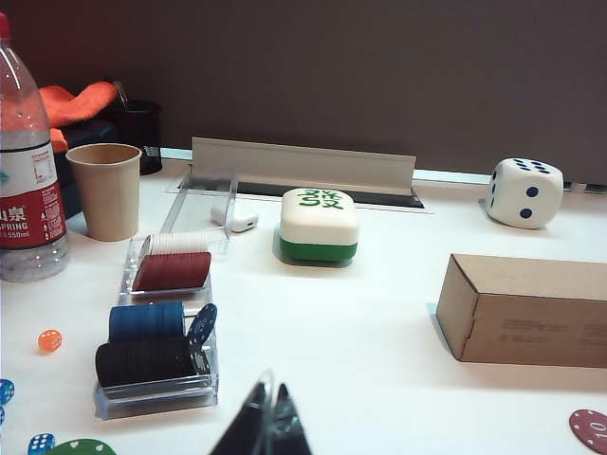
alignment move for the red chip at x=589, y=424?
A: right: 20.6 cm, down: 19.2 cm
B: left: 20.6 cm, down: 19.2 cm
C: right: 20.6 cm, up: 19.2 cm
D: left: 20.6 cm, up: 19.2 cm
A
Give the distance from the end effector fingertips to the box at x=508, y=310.
A: 29.4 cm
B: 42.0 cm
C: 60.0 cm
D: 20.6 cm
A
How far forward, along the gripper's axis, is the paper cup from the tips of the jaws?
A: 34.7 cm
B: 57.0 cm
A
